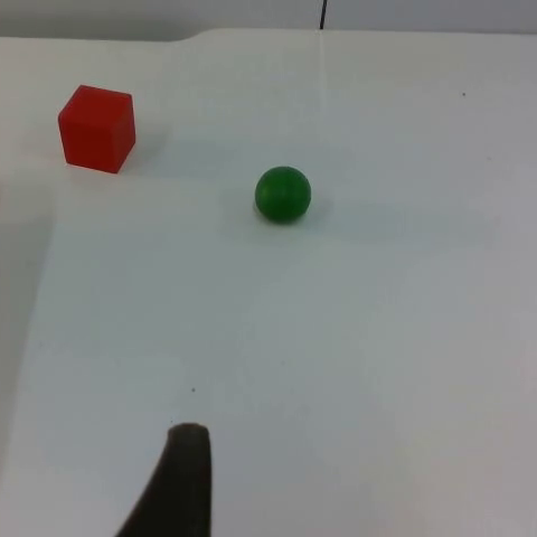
**If the red cube at pixel (x=96, y=122) tows the green ball at pixel (x=283, y=192) behind it, which way is the pair heading in the image, right or left?**
Left.

**Looking at this photo, which side of the green ball at pixel (x=283, y=192) holds the red cube at pixel (x=96, y=122), right or left?**
Left.

